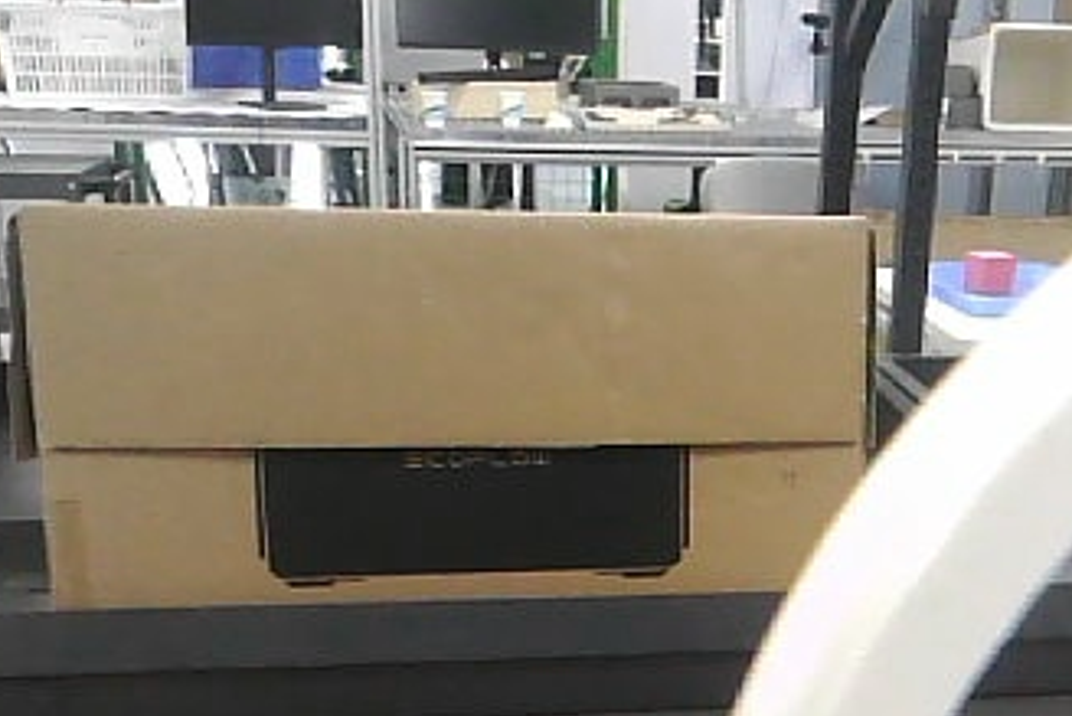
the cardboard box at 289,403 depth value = 85 cm
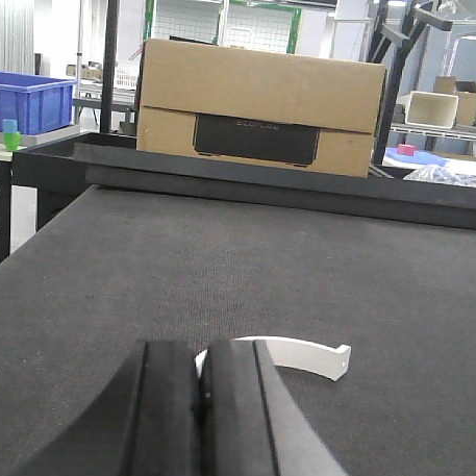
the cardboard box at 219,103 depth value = 96 cm
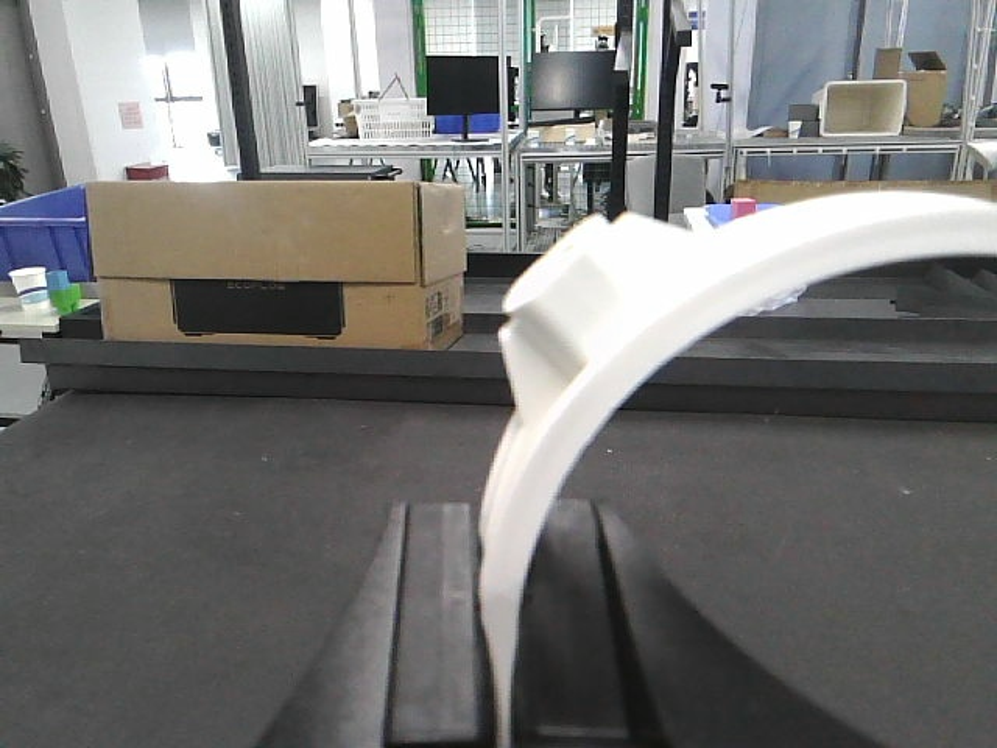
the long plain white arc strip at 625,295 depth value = 8 cm
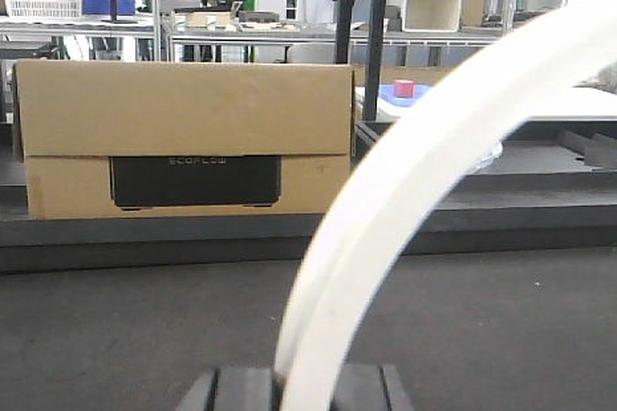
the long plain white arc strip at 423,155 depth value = 9 cm
